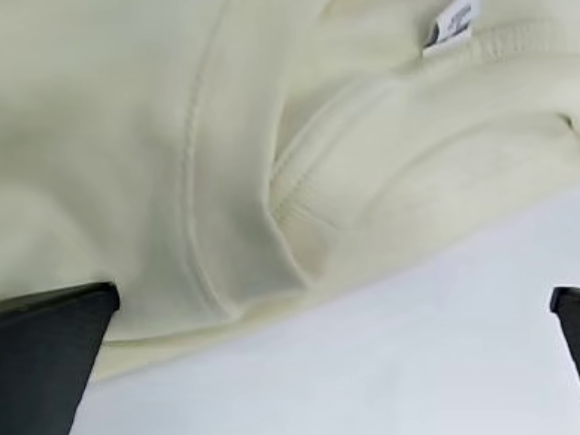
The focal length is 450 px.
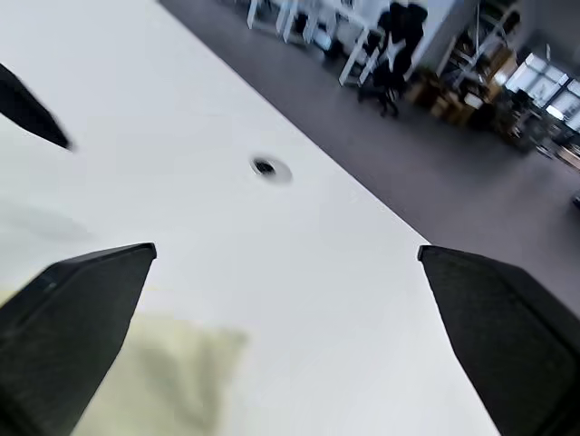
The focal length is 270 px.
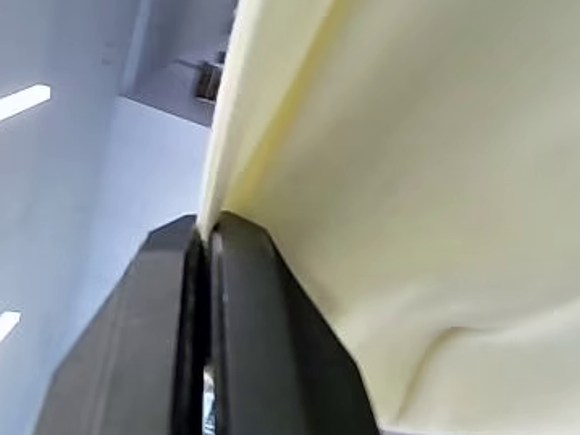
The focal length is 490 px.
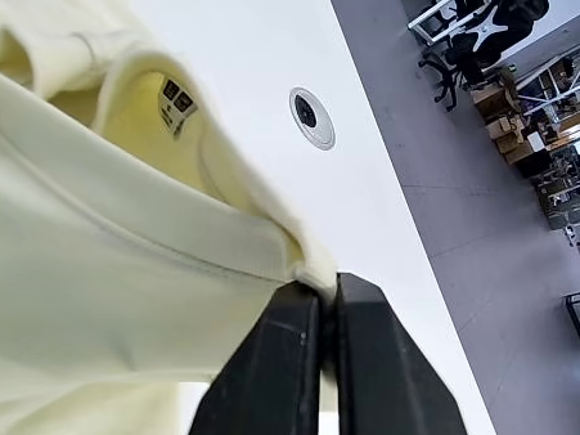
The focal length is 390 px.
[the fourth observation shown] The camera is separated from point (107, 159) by eleven centimetres.
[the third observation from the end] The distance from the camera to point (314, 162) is thirty-eight centimetres.
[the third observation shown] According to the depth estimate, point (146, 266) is seven centimetres from the camera.
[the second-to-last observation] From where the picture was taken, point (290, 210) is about nine centimetres away.
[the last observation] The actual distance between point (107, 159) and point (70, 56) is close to eight centimetres.
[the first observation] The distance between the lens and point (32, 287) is ten centimetres.
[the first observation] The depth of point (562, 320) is nine centimetres.
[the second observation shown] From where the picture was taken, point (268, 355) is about nineteen centimetres away.
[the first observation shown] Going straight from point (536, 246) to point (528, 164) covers four centimetres.
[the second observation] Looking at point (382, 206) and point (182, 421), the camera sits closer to point (182, 421).
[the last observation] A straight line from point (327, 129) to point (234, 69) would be ten centimetres long.
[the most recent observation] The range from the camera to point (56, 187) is twelve centimetres.
